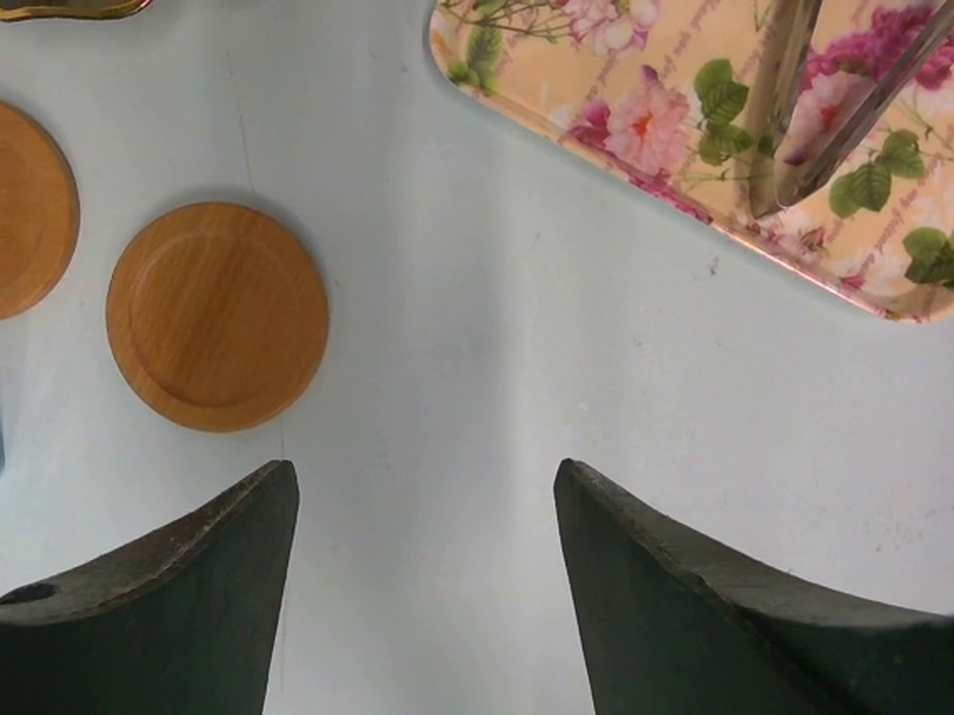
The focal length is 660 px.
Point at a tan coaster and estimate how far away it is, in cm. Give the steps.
Pixel: (215, 299)
Endpoints: (217, 204), (217, 430)
Span in the image = 430 - 204 = 226 px
Actual span ≈ 8.8 cm
Depth = focal length · actual span / span in the image = 660 · 8.8 / 226 = 25.7 cm
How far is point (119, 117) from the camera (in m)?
0.256
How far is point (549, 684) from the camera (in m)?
0.261
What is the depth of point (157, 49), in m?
0.252
